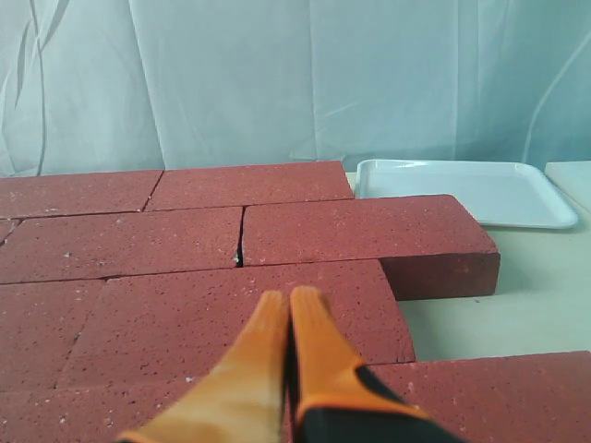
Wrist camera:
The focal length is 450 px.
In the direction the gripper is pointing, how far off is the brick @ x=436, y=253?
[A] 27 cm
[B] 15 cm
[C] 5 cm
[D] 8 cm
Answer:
A
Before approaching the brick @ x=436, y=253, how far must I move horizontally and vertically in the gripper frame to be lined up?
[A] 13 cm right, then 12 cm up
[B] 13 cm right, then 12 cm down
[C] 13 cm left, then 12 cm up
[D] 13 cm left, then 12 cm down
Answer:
B
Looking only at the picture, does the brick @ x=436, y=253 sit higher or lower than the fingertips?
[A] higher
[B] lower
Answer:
A
